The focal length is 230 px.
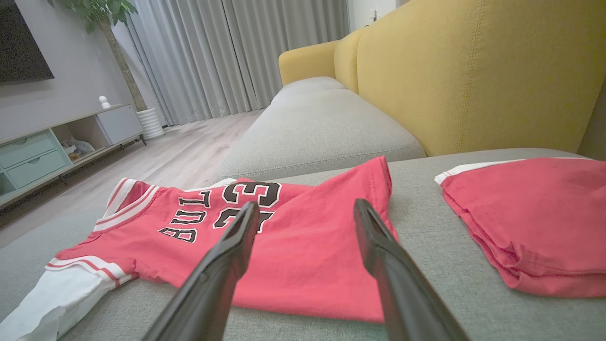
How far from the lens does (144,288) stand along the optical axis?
23.1 centimetres

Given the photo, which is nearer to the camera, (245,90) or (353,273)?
(353,273)

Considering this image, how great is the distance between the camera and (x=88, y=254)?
0.289 meters

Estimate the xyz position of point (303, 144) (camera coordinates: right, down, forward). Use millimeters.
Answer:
(0, -120, 624)

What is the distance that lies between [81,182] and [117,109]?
887 millimetres

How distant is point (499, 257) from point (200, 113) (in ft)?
13.539

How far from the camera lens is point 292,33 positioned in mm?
3165

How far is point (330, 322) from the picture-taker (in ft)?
0.558

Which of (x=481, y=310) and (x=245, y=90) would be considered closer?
(x=481, y=310)

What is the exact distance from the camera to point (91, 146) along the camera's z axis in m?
2.252

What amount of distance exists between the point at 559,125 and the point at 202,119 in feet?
13.240

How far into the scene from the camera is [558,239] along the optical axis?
6.81 inches

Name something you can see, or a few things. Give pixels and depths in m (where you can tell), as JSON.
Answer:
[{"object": "low cabinet", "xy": [62, 137]}, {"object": "garment", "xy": [293, 237], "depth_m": 0.244}]

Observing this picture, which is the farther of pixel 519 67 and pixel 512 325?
pixel 519 67

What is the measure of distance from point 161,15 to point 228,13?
93.7cm

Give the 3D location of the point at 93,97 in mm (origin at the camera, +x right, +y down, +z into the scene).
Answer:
(-2302, -1007, 2470)

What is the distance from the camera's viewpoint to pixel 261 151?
25.08 inches

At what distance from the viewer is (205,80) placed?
3.458 metres
